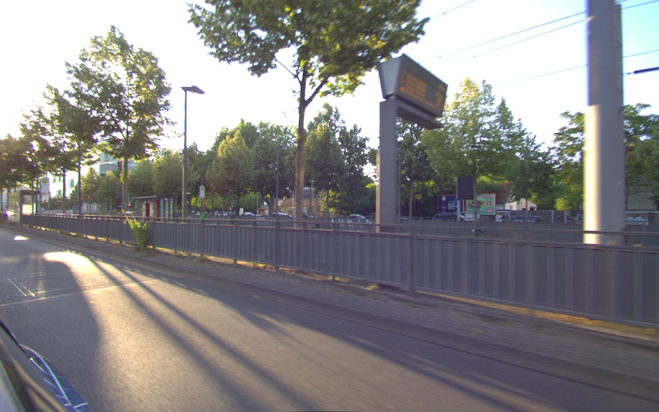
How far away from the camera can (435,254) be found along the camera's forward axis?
4.43 meters

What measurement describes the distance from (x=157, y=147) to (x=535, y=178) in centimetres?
2438

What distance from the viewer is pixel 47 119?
1928cm

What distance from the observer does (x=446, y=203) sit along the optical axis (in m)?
48.4

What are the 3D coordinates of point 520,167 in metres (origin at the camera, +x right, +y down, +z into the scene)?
(8.12, -1.52, 14.20)

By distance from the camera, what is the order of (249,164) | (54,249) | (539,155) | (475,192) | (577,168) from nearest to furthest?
(54,249)
(539,155)
(475,192)
(249,164)
(577,168)

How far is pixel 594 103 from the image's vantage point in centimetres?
387

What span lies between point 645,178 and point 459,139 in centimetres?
3801

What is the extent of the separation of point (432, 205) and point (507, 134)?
118 ft

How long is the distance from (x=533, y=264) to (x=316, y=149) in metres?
18.7

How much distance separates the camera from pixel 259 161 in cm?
4176

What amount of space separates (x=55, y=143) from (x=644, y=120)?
164 ft

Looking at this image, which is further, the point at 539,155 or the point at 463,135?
the point at 539,155

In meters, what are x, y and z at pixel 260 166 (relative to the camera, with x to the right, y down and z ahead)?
(-7.87, -4.57, 42.12)

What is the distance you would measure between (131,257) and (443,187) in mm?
46695

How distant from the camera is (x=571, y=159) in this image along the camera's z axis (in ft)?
121

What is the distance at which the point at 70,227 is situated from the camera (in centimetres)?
1666

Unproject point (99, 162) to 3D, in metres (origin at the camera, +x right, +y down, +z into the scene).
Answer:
(-13.03, -2.40, 19.84)

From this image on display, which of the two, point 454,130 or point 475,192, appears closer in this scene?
point 454,130

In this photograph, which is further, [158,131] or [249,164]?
[249,164]

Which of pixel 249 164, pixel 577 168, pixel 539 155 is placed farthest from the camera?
pixel 577 168

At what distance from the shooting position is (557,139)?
134 feet

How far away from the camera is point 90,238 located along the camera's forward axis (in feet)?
48.6
